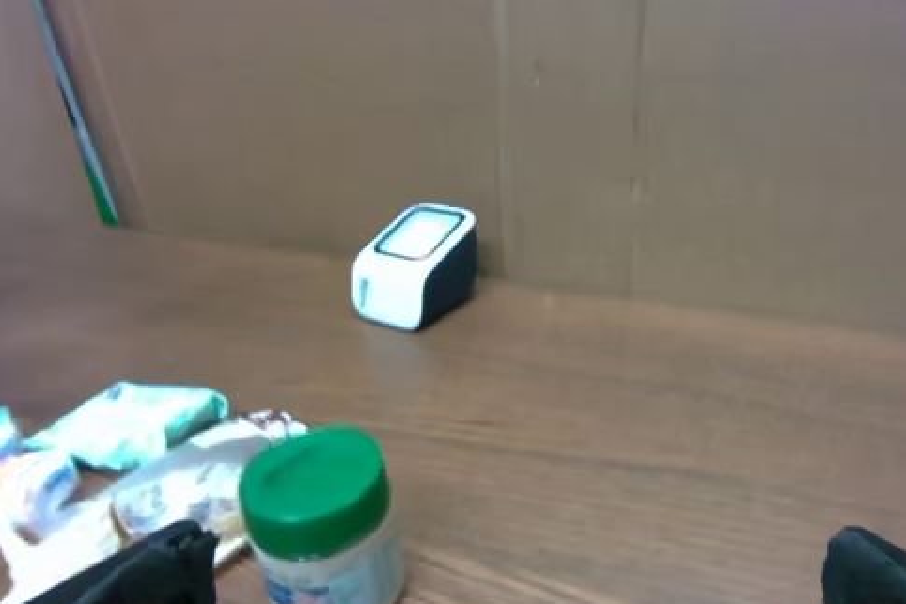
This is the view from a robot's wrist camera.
Horizontal move in the image needed to bring the green-lidded jar at column 316, row 497 to the pale green wipes packet at column 140, row 418: left.
the pale green wipes packet at column 140, row 418 is the destination; in depth from the camera, the green-lidded jar at column 316, row 497 goes farther
